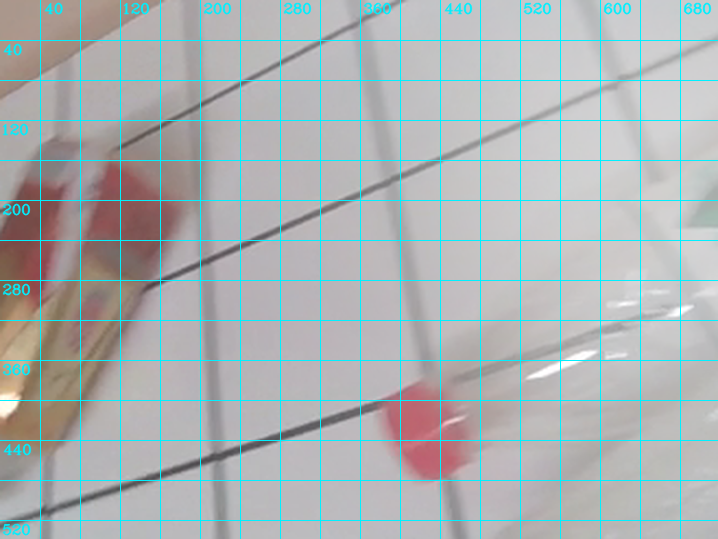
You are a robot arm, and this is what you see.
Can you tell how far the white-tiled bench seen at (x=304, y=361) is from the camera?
~36.3 cm.
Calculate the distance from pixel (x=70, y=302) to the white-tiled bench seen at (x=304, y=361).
~11.0 cm.
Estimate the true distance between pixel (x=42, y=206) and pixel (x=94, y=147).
~3.6 cm.
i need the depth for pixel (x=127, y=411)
~39.8 cm.
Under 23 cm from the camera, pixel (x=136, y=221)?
No.
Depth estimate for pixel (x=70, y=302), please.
~38.0 cm.
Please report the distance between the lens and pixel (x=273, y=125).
~43.3 cm.
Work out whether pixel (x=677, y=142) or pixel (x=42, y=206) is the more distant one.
Pixel (x=42, y=206).
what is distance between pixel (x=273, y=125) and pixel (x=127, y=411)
~15.7 cm.
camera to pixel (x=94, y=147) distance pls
~39.1 cm.
